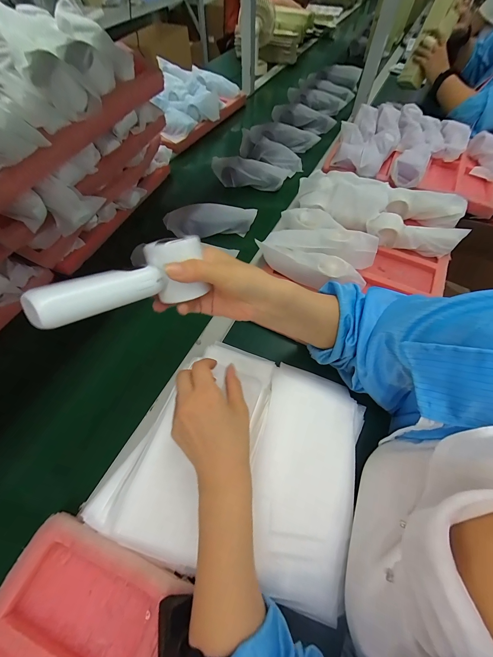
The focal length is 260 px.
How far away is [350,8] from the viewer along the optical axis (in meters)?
1.731

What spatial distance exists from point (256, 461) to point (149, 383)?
30.6 centimetres

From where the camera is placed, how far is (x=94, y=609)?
0.283 m

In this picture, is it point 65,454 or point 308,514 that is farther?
point 65,454

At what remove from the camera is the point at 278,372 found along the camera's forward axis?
403 mm

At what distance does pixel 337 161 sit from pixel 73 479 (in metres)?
0.884

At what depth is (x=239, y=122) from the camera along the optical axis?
1.001 metres

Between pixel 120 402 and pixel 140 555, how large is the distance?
0.902 ft

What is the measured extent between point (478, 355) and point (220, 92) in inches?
45.22

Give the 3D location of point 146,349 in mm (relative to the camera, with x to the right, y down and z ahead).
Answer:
(-214, 45, 562)

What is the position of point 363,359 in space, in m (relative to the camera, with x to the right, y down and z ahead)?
(0.151, 0.040, 0.337)

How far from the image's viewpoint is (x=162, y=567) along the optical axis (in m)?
0.295

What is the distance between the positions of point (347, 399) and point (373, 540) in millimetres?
160

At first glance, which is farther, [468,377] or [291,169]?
[291,169]

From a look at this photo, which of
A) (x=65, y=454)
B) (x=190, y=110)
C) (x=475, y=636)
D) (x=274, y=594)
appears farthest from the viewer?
(x=190, y=110)

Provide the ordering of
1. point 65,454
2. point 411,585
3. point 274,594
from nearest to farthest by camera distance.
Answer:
point 411,585 → point 274,594 → point 65,454

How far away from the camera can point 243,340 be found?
454mm

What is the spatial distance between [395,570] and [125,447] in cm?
33.4

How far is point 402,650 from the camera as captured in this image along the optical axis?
0.619 ft

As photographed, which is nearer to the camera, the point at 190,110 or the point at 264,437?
the point at 264,437

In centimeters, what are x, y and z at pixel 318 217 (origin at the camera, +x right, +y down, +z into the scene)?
(14.6, -22.6, 53.4)

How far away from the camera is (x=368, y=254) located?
1.618 ft

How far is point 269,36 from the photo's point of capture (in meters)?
1.055
